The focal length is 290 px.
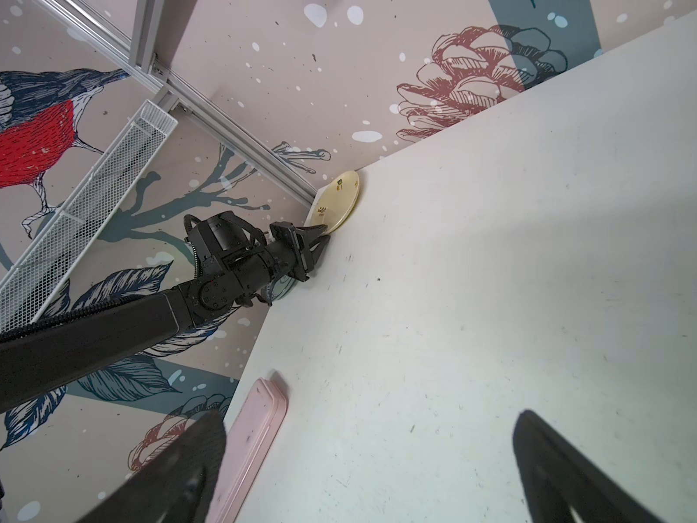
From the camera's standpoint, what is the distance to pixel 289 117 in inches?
24.21

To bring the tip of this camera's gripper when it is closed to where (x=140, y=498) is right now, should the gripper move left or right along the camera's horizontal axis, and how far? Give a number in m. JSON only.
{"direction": "left", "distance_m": 0.050}

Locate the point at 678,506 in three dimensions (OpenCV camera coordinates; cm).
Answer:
(18.6, 12.9, 15.2)

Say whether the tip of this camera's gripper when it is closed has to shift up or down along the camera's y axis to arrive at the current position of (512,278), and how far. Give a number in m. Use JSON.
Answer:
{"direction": "up", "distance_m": 0.033}

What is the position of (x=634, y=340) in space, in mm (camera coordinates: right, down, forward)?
(204, 53, 194)

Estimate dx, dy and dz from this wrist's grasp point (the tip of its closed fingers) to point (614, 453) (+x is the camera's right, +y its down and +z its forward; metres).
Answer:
(0.167, 0.067, 0.084)

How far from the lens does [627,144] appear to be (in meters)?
0.251

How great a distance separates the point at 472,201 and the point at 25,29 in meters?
0.758

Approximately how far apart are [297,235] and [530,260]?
0.358 meters

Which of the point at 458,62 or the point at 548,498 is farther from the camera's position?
the point at 458,62

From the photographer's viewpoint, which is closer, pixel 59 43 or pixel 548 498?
pixel 548 498

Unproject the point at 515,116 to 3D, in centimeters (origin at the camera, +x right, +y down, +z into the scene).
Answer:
(22.2, -18.1, 37.0)

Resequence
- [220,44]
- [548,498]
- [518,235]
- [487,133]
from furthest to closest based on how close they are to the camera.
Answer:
[220,44]
[487,133]
[518,235]
[548,498]

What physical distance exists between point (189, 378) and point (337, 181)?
0.493m

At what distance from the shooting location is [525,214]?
29.9 cm

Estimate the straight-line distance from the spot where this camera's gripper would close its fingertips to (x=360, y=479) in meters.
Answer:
0.272

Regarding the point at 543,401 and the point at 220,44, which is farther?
the point at 220,44

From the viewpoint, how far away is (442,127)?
0.492m

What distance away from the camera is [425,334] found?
1.076 feet

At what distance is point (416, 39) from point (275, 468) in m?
0.591

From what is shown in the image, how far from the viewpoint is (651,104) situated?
250 millimetres

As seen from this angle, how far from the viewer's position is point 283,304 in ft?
2.042

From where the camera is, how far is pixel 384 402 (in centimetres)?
33.1

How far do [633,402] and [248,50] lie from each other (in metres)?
0.651

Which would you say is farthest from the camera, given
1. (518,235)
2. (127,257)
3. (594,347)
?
(127,257)

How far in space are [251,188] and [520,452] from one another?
0.740 m

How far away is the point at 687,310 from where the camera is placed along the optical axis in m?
0.180
